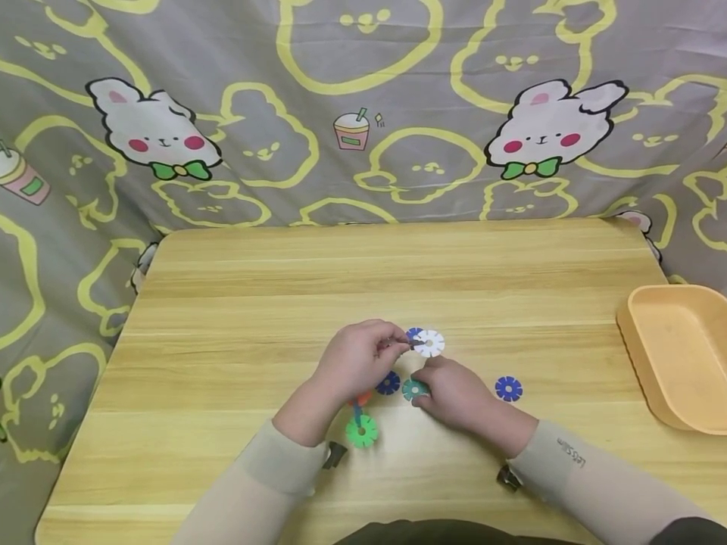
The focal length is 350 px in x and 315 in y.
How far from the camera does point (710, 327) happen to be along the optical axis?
21.05 inches

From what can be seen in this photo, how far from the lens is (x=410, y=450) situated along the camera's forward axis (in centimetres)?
51.0

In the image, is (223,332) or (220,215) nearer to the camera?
(223,332)

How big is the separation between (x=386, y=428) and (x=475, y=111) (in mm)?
551

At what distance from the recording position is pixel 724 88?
1.397ft

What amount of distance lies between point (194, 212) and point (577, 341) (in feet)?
2.509

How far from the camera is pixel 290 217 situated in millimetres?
746

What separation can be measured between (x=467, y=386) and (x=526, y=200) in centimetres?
43.5

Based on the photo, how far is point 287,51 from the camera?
44.7 cm

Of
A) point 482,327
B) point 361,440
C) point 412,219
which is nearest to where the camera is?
point 361,440

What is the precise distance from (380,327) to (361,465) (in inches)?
9.68

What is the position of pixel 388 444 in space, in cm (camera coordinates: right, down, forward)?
(3.8, 28.2, 51.8)

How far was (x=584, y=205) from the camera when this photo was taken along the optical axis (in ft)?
2.197

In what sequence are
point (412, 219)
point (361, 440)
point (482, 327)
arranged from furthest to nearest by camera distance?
point (412, 219) > point (482, 327) > point (361, 440)

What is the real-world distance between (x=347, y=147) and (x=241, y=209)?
27.6cm

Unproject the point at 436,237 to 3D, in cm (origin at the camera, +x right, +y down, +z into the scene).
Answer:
(15.4, -8.2, 72.2)

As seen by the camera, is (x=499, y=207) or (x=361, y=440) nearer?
(x=361, y=440)

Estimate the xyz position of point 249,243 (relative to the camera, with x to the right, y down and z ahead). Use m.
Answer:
(-0.234, -0.067, 0.760)

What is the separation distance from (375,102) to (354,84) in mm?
41

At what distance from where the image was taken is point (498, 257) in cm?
68.4

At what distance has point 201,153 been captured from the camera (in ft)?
1.979

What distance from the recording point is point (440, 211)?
71.6 centimetres
